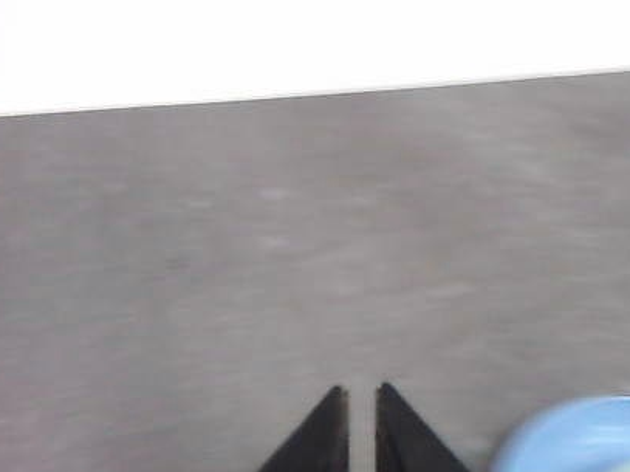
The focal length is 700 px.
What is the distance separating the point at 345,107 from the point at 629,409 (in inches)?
18.50

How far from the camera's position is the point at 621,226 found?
0.594m

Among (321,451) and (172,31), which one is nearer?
(321,451)

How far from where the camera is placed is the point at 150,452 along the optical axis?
39.6cm

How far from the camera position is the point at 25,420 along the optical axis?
1.356 ft

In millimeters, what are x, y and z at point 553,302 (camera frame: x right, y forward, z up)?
(176, 508, -49)

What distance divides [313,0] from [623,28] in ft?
1.321

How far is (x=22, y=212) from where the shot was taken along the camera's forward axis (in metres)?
0.586

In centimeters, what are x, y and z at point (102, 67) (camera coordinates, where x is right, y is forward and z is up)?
(-20.9, 71.5, 16.7)

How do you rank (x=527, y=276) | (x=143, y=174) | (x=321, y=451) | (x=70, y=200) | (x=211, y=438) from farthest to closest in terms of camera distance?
(x=143, y=174)
(x=70, y=200)
(x=527, y=276)
(x=211, y=438)
(x=321, y=451)

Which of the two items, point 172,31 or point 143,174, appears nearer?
point 143,174

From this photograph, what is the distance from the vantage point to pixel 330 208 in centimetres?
60.6

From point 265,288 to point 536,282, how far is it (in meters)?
0.205

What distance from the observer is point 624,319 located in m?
0.495

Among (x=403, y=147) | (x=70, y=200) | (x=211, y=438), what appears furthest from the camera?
(x=403, y=147)

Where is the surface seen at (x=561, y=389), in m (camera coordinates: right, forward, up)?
(0.157, 0.439, -0.098)

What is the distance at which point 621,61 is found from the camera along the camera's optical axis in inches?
34.65

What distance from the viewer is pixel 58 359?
45.3cm

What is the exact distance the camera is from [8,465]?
0.390 metres

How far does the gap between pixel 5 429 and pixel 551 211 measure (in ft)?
1.485

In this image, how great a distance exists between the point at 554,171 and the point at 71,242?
440 mm

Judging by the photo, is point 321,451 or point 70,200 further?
point 70,200

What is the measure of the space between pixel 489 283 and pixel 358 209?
137 millimetres
